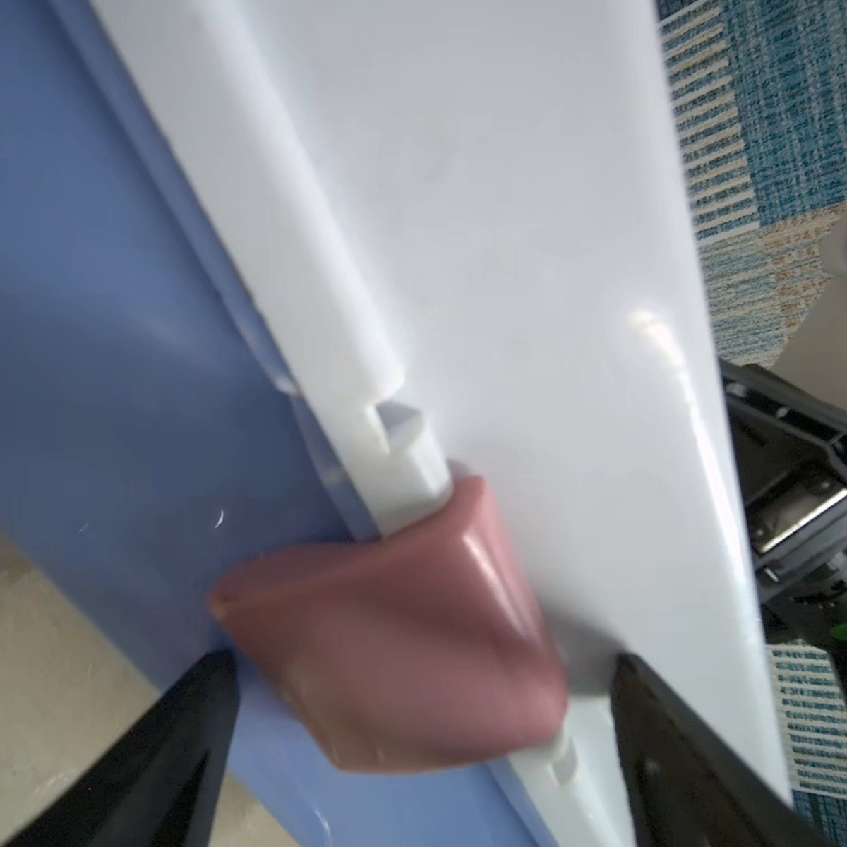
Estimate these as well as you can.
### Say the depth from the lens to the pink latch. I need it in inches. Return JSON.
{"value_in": 3.1}

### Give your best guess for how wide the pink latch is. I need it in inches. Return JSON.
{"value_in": 1.9}

